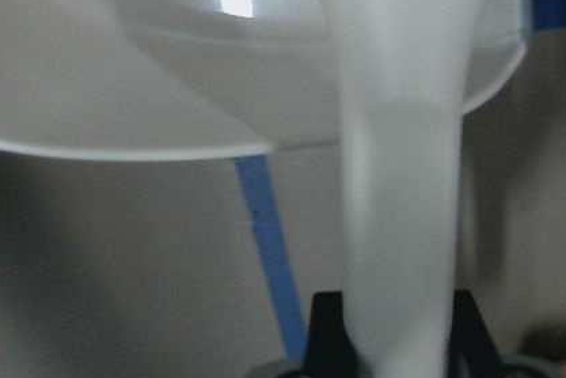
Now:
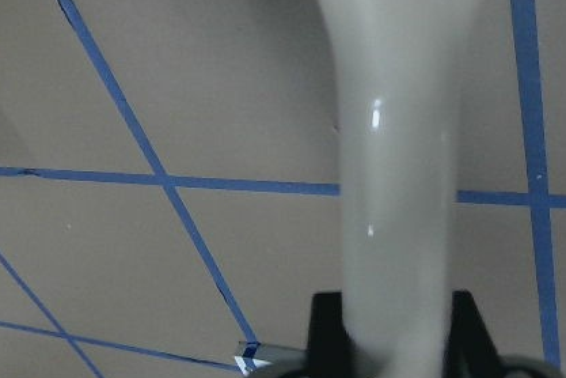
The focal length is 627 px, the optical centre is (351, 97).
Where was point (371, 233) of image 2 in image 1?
moved
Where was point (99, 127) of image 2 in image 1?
out of view
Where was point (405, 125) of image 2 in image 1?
moved
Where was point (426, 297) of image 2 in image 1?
moved
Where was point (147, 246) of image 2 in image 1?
out of view
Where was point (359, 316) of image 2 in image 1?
moved
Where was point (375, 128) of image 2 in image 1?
moved
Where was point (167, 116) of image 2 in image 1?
out of view
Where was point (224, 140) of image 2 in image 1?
out of view
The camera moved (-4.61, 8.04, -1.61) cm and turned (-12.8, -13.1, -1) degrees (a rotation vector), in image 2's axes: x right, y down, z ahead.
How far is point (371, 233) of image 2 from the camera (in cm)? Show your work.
Match in image 1: it moved, so can't triangulate
Estimated depth: about 12.3 cm
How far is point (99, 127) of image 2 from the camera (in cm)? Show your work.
Match in image 1: out of view, so can't triangulate
Estimated depth: about 39.9 cm
